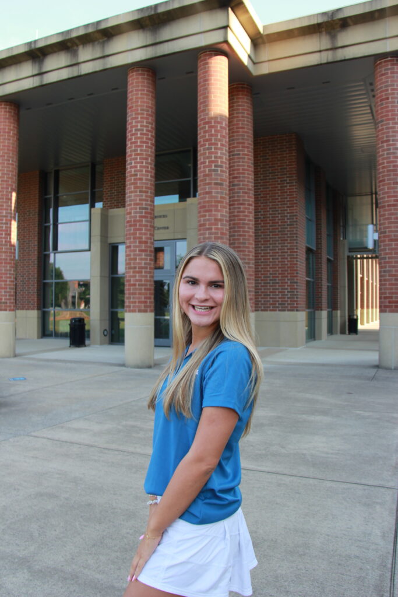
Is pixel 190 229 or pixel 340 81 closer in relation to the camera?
pixel 340 81

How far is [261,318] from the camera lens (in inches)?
637

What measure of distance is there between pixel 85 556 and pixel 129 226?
9.15 meters

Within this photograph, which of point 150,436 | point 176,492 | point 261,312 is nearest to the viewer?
point 176,492

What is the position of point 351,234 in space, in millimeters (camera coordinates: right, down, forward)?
(8098, -3415, 25969)

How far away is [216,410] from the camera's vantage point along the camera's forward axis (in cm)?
147

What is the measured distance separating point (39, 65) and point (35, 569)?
12.9m

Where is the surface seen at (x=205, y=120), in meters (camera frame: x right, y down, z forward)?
(0.14, -3.99, 10.98)

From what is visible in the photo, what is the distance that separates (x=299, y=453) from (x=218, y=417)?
3706 mm

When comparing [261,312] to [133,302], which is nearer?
[133,302]

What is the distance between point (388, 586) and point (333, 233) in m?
22.2

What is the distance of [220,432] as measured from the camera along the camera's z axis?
1463mm

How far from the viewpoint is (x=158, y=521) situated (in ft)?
4.79

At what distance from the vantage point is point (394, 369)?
10812 millimetres

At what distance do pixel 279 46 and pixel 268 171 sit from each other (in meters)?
4.77

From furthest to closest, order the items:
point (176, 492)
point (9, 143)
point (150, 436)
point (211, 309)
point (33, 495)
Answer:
point (9, 143) > point (150, 436) > point (33, 495) > point (211, 309) > point (176, 492)

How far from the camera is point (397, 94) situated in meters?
10.9

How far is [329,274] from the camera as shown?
23000 mm

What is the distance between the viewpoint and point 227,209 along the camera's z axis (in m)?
11.2

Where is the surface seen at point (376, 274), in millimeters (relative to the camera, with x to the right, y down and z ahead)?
(18430, -2516, 50938)

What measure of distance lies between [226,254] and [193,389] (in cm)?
48

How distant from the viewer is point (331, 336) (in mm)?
22547
